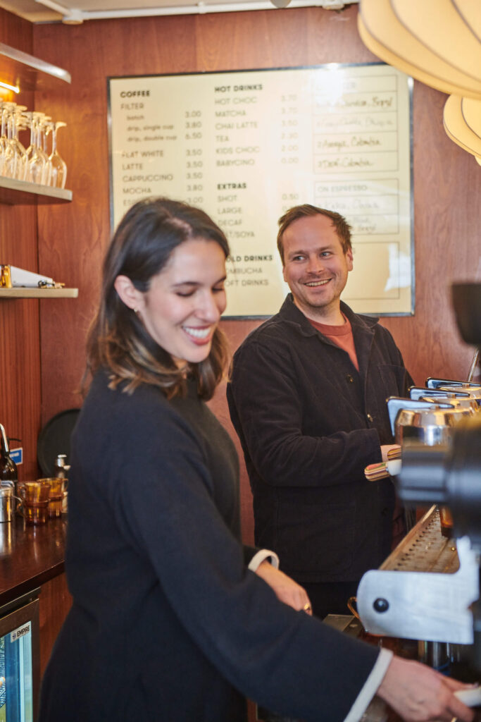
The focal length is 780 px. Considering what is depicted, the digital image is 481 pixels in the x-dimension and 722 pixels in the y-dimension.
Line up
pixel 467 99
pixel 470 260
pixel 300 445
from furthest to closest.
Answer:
pixel 470 260, pixel 300 445, pixel 467 99

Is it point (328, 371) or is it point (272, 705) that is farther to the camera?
point (328, 371)

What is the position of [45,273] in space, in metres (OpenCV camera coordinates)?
(-0.85, -0.38, 3.44)

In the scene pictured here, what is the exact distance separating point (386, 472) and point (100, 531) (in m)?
0.51

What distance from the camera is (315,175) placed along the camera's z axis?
3.26m

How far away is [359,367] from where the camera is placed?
91.1 inches

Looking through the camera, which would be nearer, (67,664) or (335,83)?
(67,664)

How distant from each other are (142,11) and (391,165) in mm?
1217

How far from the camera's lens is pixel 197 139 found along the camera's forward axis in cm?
331

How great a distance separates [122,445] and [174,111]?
2526mm

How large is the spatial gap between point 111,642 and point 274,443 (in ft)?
3.30

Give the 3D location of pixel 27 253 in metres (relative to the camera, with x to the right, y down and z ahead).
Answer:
(-0.91, -0.46, 3.35)

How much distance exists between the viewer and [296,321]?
89.9 inches

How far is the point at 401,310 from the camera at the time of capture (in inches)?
127

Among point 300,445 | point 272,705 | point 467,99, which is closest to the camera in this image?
point 272,705

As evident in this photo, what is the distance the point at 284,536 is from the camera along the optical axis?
2.16m

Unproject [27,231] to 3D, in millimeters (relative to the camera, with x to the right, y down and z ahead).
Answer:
(-905, -550, 3340)

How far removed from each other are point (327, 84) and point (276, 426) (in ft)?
5.70

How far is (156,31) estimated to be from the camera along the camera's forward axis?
3.31 meters

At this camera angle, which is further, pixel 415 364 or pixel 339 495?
pixel 415 364

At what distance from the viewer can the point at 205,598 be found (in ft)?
3.37

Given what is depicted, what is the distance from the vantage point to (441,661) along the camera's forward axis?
1.20 m

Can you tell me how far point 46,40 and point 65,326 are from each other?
48.5 inches
